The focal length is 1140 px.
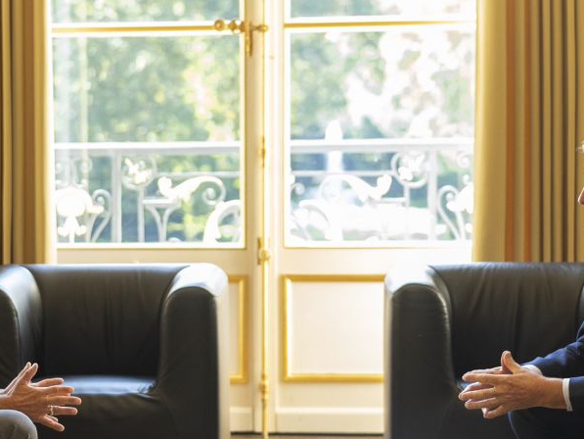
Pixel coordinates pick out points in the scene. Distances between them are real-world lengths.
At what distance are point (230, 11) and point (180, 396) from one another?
1.76 meters

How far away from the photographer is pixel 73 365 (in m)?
3.84

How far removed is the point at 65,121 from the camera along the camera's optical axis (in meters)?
4.64

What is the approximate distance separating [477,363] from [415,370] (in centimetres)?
34

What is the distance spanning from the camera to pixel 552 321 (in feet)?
12.1

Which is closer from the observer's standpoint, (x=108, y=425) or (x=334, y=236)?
(x=108, y=425)

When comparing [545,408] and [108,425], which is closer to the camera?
[545,408]

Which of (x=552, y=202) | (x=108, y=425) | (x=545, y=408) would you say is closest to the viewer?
(x=545, y=408)

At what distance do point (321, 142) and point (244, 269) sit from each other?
0.60m

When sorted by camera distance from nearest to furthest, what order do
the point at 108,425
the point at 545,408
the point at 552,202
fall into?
the point at 545,408
the point at 108,425
the point at 552,202

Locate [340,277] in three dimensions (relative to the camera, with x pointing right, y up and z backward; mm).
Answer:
(197, -234, -4609)

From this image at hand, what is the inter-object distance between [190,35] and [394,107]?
876mm

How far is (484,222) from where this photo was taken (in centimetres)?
428

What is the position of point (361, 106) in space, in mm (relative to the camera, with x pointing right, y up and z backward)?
(281, 457, -4608)

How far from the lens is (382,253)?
15.1 ft

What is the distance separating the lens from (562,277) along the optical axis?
12.2 ft

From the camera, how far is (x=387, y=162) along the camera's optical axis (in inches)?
181

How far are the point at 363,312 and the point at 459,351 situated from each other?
3.05ft

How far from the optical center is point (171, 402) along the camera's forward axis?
3486mm

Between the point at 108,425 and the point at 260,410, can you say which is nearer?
the point at 108,425

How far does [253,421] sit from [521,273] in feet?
4.63

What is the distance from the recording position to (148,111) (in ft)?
15.3

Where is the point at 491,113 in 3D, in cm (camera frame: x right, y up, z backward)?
(75, 40, -427)
